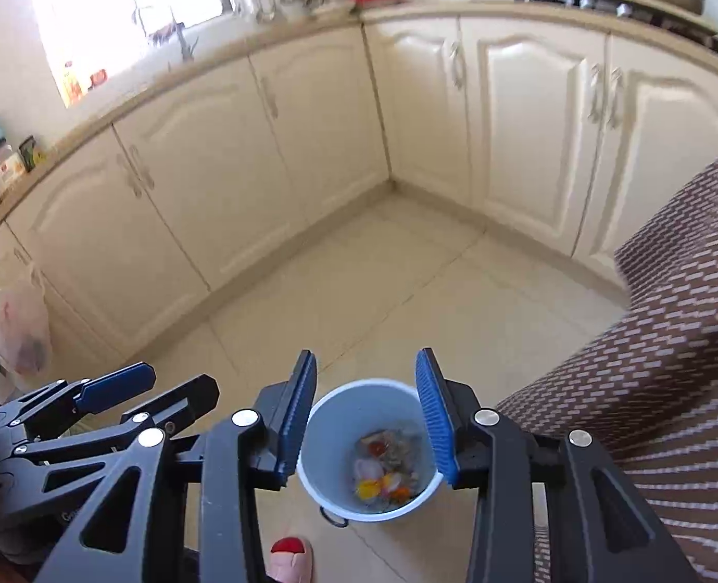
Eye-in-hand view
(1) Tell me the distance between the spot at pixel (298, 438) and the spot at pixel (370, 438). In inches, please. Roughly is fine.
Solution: 26
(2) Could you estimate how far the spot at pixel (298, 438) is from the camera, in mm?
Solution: 82
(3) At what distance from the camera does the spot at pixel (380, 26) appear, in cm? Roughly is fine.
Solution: 78
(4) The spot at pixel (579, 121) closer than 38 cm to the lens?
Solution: no
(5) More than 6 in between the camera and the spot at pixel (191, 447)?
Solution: no
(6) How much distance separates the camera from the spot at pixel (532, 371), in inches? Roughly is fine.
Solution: 28
